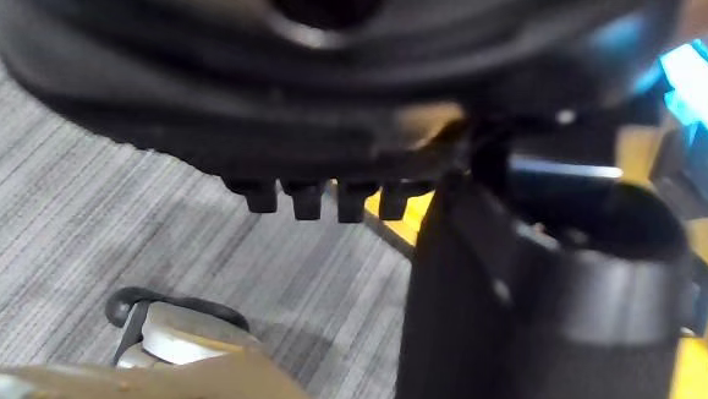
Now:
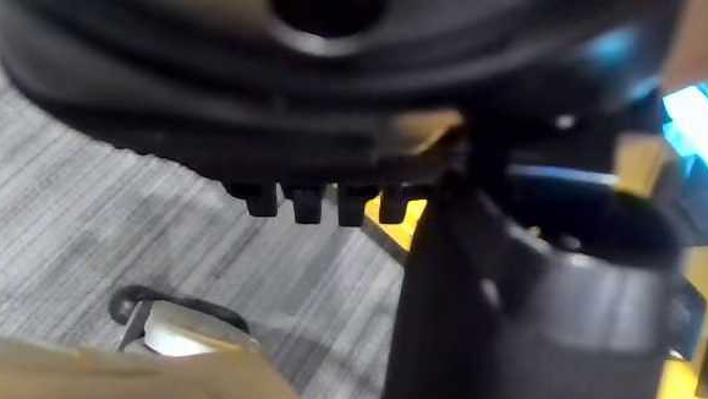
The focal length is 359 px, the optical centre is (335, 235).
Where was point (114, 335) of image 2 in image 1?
[112, 339]
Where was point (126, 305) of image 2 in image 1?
[123, 307]
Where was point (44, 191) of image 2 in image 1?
[33, 197]
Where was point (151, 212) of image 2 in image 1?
[142, 213]
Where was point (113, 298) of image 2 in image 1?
[109, 300]
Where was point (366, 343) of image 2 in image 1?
[368, 335]
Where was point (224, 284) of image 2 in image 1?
[221, 281]
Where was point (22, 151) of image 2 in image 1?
[9, 157]
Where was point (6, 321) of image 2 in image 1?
[4, 329]
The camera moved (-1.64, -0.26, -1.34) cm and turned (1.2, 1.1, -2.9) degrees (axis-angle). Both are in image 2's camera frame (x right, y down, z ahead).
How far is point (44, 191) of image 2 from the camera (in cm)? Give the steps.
Same point in image 1: (33, 197)
Lens distortion: small
Without the rotation = (33, 197) rotated by (-1.2, -1.1, 2.9) degrees = (24, 188)
Shift in x = 24 − 44 = -20 px
Pixels from centre = 24 − 335 = -311 px
Depth = (focal length × move right − pixels from centre × move ahead) ÷ shift = (359 × (-1.64) − (-311) × (-1.34)) ÷ (-20) = (-588.76 − 416.74) ÷ (-20) = -1005.5 ÷ (-20) = 50.3 cm
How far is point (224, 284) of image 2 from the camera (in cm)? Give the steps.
Same point in image 1: (221, 281)
Lens distortion: small
Without the rotation = (221, 281) rotated by (-1.2, -1.1, 2.9) degrees = (211, 283)
Shift in x = 211 − 224 = -13 px
Pixels from centre = 211 − 335 = -124 px
Depth = (focal length × move right − pixels from centre × move ahead) ÷ shift = (359 × (-1.64) − (-124) × (-1.34)) ÷ (-13) = (-588.76 − 166.16) ÷ (-13) = -754.92 ÷ (-13) = 58.1 cm
